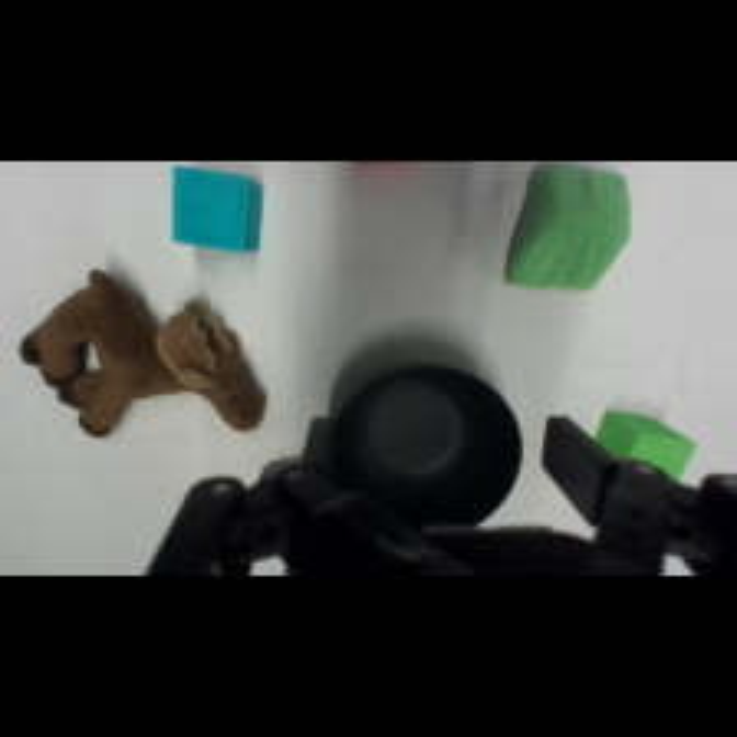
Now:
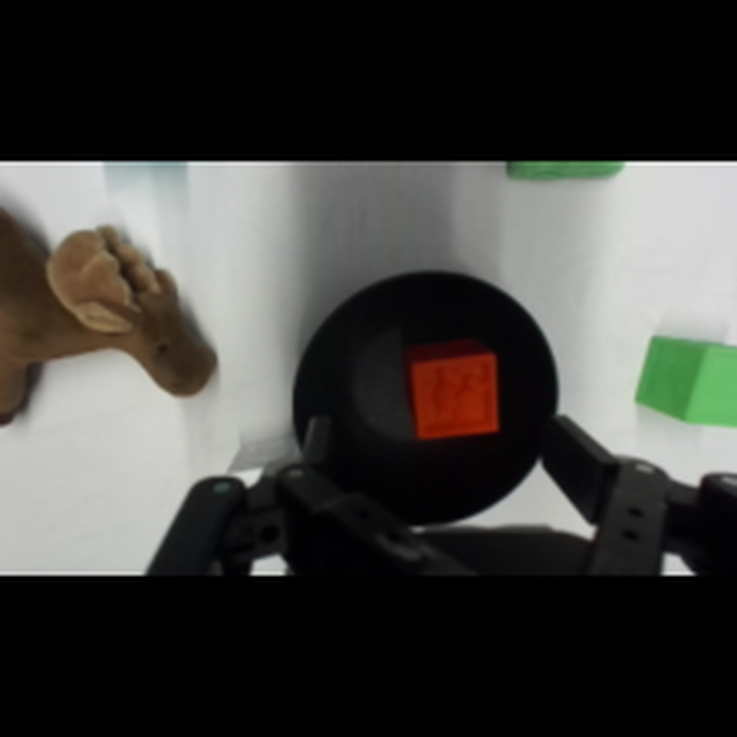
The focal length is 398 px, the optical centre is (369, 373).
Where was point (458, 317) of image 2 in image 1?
[456, 388]
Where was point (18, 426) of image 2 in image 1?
[113, 437]
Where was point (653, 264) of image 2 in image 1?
[613, 357]
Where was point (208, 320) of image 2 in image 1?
[263, 370]
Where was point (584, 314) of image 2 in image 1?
[554, 389]
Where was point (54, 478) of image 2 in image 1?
[134, 475]
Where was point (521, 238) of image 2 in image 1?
[511, 329]
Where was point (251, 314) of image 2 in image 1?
[296, 368]
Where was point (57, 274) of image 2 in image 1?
[164, 346]
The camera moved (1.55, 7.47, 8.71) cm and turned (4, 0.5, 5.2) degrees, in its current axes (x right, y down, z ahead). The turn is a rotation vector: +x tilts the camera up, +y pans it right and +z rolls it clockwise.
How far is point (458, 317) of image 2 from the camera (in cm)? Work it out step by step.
In image 1: (456, 388)
Lens distortion: small
Corrected for the turn = (456, 388) rotated by (-4, -0.5, -5.2) degrees = (455, 408)
Shift in y = 408 - 317 = 91 px
Pixels from centre = 408 - 373 = 35 px
Depth = (focal length * move down - pixels from centre * move ahead) / shift = (398 * 7.47 - 35 * 8.71) / 91 = (2973.06 - 304.85) / 91 = 2668.21 / 91 = 29.3 cm
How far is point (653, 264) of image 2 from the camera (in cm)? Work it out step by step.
In image 1: (613, 357)
Lens distortion: small
Corrected for the turn = (613, 357) rotated by (-4, -0.5, -5.2) degrees = (607, 363)
Shift in y = 363 - 264 = 99 px
Pixels from centre = 363 - 373 = -10 px
Depth = (focal length * move down - pixels from centre * move ahead) / shift = (398 * 7.47 - (-10) * 8.71) / 99 = (2973.06 - (-87.1)) / 99 = 3060.16 / 99 = 30.9 cm
